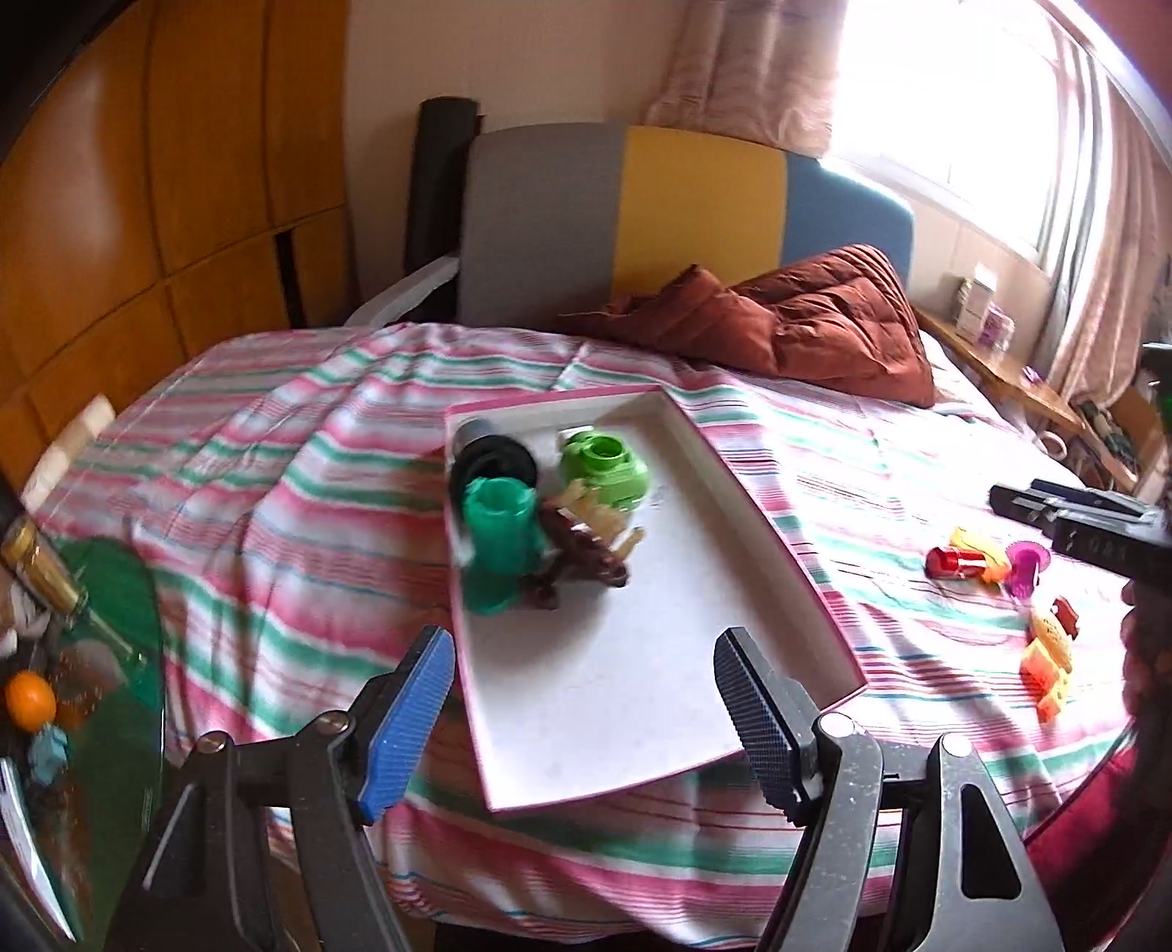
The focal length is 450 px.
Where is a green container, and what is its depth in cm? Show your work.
Position in the image: (600, 460)
Opposite edges: (565, 443), (646, 492)
Size in pixels = √((646 − 565)² + (492 − 443)²) = 95 px
True size ≈ 6.2 cm
Distance = focal length × true size ÷ size in pixels = 450 × 6.2 ÷ 95 = 29.4 cm
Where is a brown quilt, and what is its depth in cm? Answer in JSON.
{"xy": [832, 318], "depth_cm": 49.4}
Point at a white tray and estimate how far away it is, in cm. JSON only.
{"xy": [595, 696], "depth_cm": 20.9}
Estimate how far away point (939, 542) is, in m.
0.308
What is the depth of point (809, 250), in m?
0.807
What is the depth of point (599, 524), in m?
0.226
